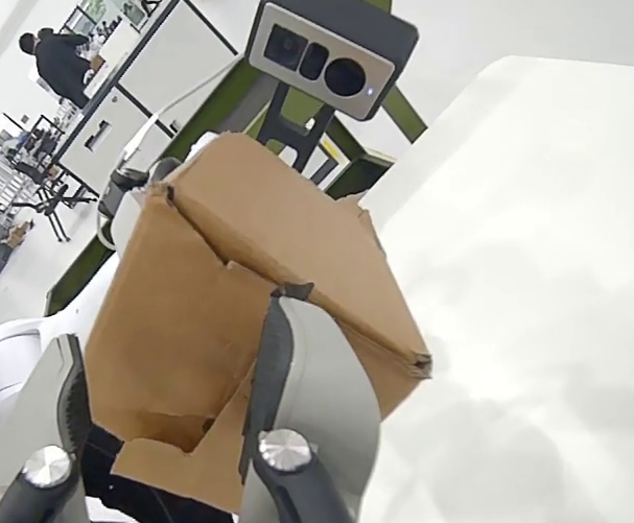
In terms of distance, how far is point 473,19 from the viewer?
2246mm

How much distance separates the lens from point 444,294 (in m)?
0.55

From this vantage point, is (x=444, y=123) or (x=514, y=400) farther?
(x=444, y=123)

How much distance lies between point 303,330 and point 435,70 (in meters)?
2.27

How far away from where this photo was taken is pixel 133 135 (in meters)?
1.59

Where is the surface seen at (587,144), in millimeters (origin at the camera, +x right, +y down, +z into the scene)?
(245, -106, 544)

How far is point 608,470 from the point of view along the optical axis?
1.174 ft

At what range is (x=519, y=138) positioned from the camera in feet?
2.01

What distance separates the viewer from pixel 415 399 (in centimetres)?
48.9

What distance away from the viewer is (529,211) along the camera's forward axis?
54.2 cm

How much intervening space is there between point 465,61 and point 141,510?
191.1 centimetres

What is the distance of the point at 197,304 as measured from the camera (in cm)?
14.1

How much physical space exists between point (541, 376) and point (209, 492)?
34.0 centimetres

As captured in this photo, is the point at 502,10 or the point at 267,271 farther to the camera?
the point at 502,10

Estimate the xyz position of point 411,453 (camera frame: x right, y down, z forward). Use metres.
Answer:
(0.082, 0.168, 0.454)

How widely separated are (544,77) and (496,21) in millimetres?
1664

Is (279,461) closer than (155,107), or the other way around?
(279,461)
